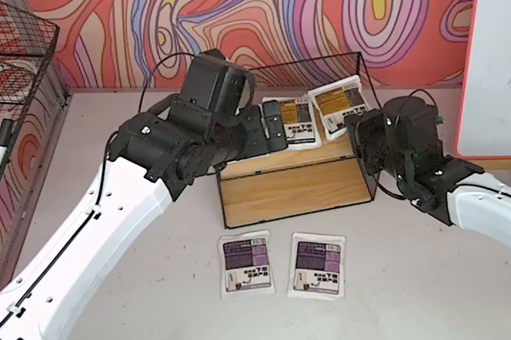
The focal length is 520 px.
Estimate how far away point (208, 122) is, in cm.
54.6
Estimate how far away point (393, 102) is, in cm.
71.6
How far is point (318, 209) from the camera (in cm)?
102.4
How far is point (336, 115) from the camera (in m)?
0.91
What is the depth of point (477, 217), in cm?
60.8
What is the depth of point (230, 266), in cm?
93.3
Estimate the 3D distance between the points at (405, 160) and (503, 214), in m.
0.15
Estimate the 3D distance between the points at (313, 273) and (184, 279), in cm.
23.0
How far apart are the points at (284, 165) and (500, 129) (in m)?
0.44
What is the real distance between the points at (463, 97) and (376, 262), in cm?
35.1
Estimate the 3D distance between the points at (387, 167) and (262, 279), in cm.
32.6
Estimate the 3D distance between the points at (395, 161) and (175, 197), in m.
0.34
